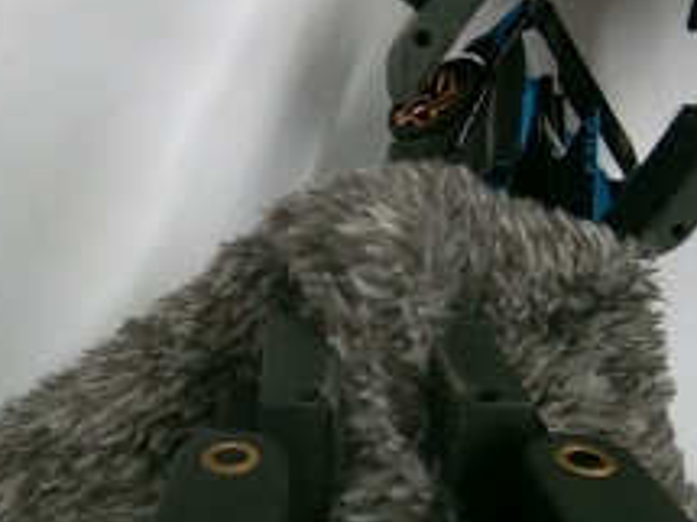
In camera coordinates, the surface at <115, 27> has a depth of 190 mm.
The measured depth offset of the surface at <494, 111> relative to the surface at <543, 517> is 91 mm.
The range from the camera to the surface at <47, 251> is 156 mm.
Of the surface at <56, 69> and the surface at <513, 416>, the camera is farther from the surface at <56, 69>.
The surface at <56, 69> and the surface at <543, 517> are 163 mm apart.
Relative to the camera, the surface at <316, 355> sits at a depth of 85 mm.
